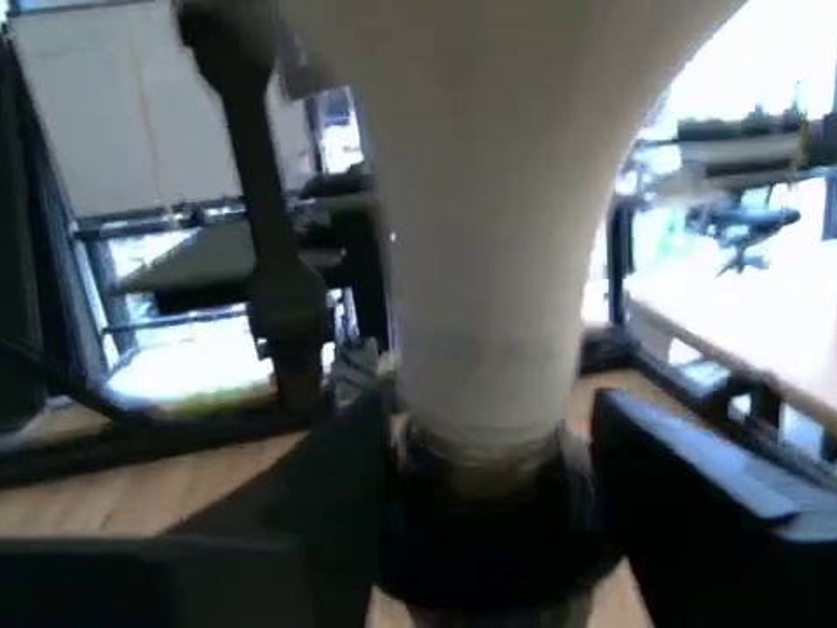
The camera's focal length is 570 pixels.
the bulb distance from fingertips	6.5 cm
